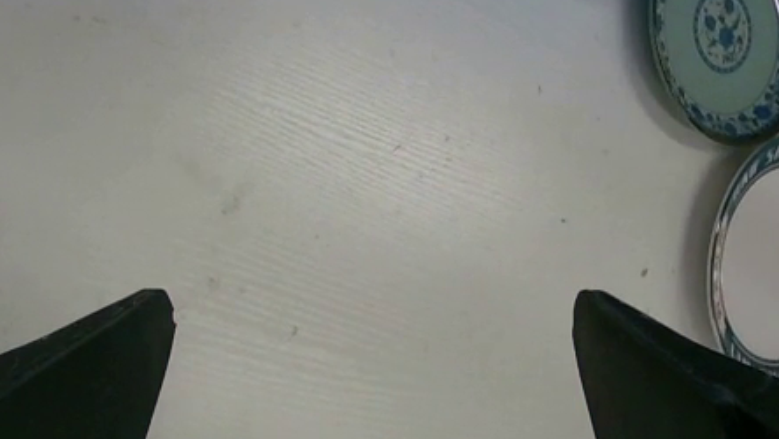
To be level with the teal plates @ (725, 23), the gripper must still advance twenty-eight centimetres.
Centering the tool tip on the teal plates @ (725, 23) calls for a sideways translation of twenty centimetres right.
